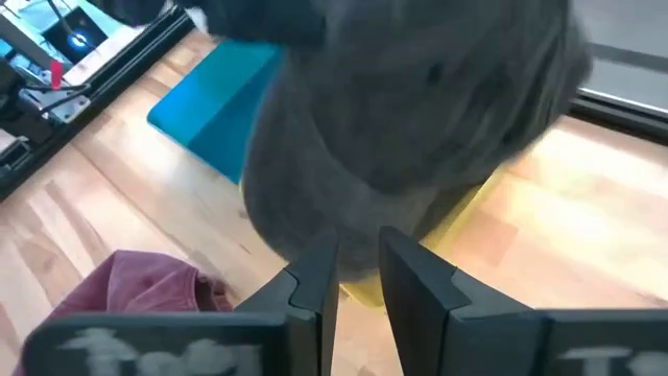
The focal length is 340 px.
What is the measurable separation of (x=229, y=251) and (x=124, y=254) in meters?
0.100

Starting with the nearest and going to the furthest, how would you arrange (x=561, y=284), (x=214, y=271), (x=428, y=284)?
1. (x=428, y=284)
2. (x=561, y=284)
3. (x=214, y=271)

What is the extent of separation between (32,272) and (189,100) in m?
0.290

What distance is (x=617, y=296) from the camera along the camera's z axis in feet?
0.875

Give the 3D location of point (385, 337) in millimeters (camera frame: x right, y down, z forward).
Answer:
(45, 128, 291)

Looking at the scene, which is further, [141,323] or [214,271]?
[214,271]

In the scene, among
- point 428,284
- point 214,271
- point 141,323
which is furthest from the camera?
point 214,271

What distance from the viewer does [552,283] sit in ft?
0.924

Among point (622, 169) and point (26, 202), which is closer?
point (622, 169)

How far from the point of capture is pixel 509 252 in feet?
0.989

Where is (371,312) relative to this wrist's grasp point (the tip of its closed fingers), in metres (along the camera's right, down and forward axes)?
(0.024, 0.092, 0.194)

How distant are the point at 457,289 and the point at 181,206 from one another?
0.405m

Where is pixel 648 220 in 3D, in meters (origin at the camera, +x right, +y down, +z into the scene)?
(0.271, 0.027, 0.288)

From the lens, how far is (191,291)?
0.302 m

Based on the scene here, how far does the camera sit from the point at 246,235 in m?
0.371

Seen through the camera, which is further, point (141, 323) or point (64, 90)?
point (64, 90)

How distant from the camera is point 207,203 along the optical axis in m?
0.405

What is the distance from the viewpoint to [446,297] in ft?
0.207

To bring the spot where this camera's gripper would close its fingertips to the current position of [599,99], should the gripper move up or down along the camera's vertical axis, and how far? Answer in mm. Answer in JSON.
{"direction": "up", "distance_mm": 110}

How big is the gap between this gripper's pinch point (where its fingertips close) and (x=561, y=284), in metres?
0.255

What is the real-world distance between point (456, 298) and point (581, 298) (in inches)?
11.14

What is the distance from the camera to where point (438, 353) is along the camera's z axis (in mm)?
64

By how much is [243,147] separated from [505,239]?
0.314 meters

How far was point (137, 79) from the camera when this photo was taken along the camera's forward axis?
566mm

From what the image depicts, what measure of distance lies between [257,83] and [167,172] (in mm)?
174

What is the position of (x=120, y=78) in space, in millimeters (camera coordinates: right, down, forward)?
(-349, -182, 551)

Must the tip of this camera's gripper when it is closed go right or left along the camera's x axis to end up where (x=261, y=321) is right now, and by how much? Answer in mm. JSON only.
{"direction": "left", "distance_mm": 18}
